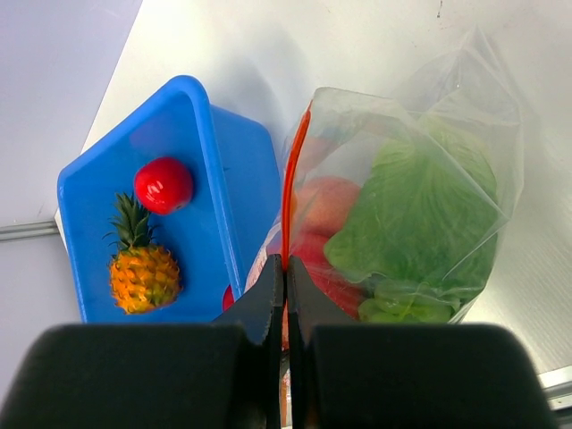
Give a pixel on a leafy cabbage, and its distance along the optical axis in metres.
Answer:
(420, 210), 0.211 metres

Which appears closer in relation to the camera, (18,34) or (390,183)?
(390,183)

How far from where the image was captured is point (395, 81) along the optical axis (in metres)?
0.330

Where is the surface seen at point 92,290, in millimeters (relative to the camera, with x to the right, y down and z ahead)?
(-314, 116, 553)

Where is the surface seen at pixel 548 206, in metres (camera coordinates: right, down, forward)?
(0.200, -0.010, 0.267)

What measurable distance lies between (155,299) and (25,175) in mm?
500

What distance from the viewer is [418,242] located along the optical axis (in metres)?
0.204

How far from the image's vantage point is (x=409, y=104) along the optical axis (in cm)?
32.4

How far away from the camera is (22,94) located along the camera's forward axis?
596 mm

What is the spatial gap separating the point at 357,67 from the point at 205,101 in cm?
15.7

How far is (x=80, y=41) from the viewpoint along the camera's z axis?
0.569 metres

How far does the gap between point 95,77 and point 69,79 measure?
0.043m

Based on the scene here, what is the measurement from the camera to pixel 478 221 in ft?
0.696

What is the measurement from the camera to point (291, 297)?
98 mm

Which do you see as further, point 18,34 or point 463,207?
point 18,34

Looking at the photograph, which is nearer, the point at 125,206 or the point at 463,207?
the point at 463,207

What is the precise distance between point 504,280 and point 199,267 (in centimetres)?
40.9

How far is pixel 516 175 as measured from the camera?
0.909ft
